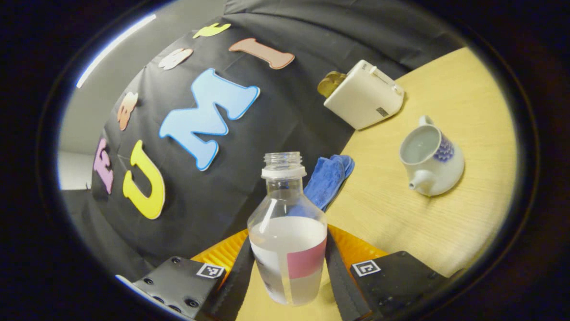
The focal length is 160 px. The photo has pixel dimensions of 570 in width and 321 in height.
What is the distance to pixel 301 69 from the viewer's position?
0.522 m

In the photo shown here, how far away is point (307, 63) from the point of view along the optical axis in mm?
525

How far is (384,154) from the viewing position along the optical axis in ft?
1.013

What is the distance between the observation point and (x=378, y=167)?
0.303 meters

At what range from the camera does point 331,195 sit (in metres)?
0.396

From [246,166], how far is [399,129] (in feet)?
1.533

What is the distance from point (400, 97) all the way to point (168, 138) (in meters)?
0.790

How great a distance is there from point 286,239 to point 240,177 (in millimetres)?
439

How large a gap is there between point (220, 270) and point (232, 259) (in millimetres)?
18

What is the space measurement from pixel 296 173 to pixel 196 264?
100mm

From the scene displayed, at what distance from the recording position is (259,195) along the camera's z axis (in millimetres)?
509

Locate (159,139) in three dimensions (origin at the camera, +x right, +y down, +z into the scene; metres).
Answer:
(-0.521, -0.098, 0.481)

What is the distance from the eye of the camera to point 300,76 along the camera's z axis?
0.520 metres

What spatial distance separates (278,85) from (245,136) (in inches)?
9.95

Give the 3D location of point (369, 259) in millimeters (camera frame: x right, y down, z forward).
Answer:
(54, 73, 69)

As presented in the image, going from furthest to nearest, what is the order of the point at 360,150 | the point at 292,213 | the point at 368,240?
1. the point at 360,150
2. the point at 368,240
3. the point at 292,213

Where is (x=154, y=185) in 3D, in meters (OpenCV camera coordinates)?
(-0.562, 0.122, 0.479)

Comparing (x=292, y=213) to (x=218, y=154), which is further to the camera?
(x=218, y=154)

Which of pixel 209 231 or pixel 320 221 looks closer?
pixel 320 221

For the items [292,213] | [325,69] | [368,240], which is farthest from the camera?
[325,69]

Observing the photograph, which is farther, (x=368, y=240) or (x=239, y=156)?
(x=239, y=156)

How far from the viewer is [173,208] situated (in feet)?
1.599

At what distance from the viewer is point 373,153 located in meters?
0.362
